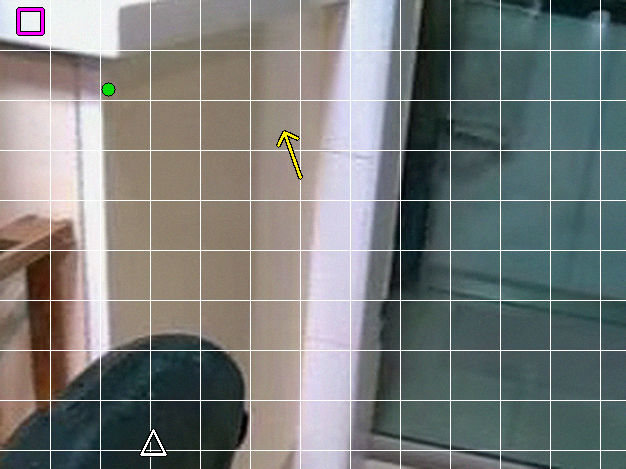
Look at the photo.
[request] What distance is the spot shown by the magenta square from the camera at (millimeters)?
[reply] 664
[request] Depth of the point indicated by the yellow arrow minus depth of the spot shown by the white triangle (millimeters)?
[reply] 947
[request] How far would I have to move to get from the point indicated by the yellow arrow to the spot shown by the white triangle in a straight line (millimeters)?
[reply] 956
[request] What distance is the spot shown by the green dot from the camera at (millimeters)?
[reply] 681
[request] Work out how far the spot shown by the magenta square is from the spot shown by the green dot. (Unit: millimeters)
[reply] 63
